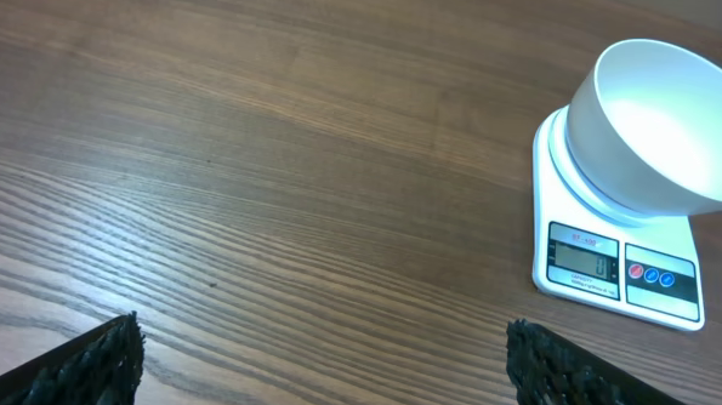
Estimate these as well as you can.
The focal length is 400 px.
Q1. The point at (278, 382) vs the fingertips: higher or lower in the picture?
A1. lower

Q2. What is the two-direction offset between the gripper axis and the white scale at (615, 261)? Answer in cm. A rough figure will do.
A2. 25 cm right, 13 cm down

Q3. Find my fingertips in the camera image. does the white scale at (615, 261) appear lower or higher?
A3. higher

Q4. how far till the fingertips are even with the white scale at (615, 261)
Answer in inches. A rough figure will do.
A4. 8 in

